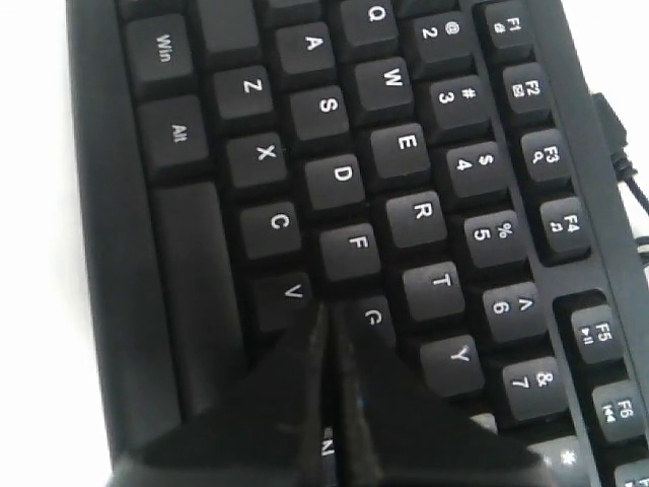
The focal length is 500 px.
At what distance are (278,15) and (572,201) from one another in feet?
0.305

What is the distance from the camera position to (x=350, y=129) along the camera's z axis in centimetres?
13.6

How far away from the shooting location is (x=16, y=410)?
0.135 m

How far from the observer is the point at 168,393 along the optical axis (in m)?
0.123

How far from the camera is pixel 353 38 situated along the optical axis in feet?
0.450

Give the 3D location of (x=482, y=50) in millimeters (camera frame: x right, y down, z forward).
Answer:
(45, -49, 141)

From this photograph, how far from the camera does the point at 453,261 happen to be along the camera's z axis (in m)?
0.131

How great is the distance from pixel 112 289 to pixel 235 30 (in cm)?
7.6

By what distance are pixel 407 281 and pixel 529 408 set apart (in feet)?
0.139

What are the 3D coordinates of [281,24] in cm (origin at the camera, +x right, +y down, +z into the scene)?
(-1.2, -5.5, 13.8)

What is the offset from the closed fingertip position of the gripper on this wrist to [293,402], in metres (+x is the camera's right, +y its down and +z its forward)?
(-0.006, -0.008, -0.049)

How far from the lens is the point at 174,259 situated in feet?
0.418

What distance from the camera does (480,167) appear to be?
0.133 metres

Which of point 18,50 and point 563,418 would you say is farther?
point 18,50

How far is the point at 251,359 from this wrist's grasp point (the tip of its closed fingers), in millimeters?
20

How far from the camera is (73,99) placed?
0.138 meters

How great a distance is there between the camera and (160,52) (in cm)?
13.5

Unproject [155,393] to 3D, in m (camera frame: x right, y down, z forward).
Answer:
(-0.041, 0.042, 0.124)

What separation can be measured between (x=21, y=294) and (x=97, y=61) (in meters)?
0.068

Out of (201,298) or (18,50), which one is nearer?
(201,298)

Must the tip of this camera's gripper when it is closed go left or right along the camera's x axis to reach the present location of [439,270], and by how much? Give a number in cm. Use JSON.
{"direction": "right", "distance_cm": 2.8}

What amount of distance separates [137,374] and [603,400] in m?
0.115

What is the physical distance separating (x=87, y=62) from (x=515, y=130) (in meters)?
0.118

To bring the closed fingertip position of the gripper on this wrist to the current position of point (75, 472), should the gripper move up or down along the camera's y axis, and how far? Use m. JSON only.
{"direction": "down", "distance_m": 0.032}

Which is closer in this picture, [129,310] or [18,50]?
[129,310]
